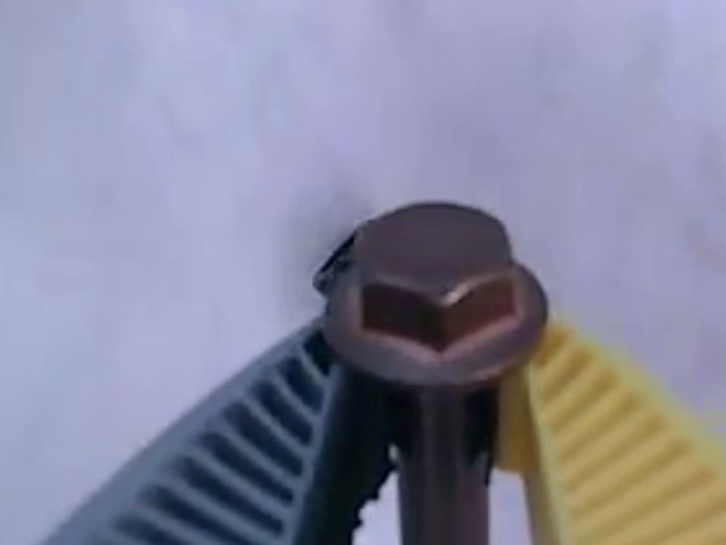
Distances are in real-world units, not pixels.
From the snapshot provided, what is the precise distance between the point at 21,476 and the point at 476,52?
0.396 ft

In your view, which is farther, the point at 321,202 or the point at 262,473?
the point at 321,202

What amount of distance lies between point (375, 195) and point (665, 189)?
5.7cm

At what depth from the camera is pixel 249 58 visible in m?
0.221

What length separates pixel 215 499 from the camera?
100mm

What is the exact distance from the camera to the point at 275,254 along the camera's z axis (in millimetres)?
230

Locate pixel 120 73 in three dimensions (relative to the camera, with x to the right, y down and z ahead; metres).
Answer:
(-0.045, -0.038, 0.223)

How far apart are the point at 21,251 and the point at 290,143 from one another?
0.055 metres

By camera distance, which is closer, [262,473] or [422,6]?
[262,473]

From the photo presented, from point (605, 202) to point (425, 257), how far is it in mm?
120

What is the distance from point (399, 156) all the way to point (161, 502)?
13.3cm

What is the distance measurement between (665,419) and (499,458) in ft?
0.072

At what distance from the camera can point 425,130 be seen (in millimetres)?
223

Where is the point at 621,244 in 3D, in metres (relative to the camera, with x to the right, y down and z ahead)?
(0.050, -0.005, 0.226)

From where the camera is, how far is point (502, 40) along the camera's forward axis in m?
0.218

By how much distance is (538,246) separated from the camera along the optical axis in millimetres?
226

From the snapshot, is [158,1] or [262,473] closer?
[262,473]

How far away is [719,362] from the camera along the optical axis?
23.0 cm

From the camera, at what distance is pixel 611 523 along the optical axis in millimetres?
96

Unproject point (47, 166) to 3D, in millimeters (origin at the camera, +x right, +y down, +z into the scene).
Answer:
(-59, -20, 228)

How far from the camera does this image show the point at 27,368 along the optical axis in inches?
9.34
